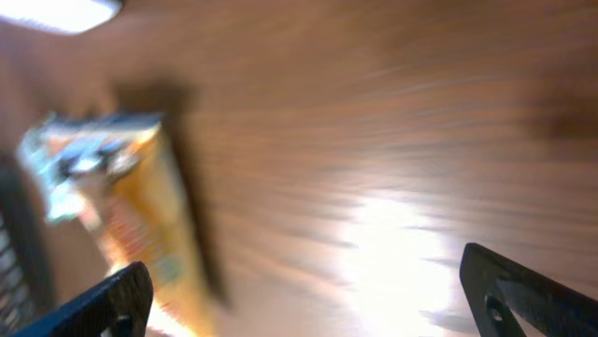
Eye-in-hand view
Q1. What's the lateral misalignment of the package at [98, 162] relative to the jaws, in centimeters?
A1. left by 13.2

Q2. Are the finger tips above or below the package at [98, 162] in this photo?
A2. Below.

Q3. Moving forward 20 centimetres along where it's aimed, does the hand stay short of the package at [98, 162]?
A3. No.

